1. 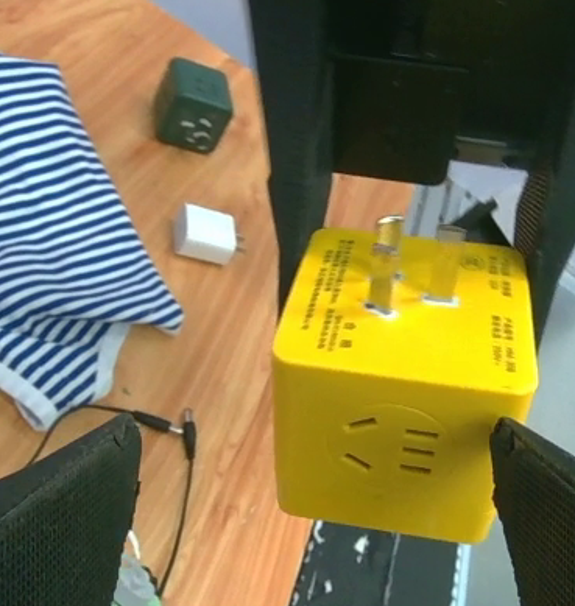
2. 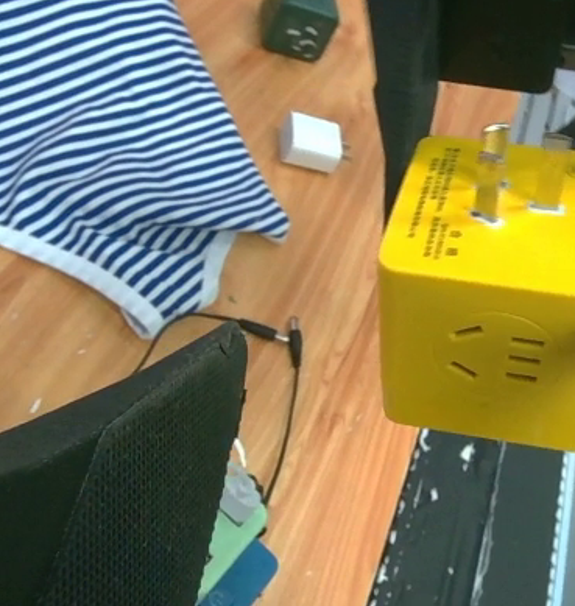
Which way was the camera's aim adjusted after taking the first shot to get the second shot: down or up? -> down
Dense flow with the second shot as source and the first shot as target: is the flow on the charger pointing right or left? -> left
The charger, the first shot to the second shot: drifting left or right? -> right
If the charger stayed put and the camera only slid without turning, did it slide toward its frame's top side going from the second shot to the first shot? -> yes
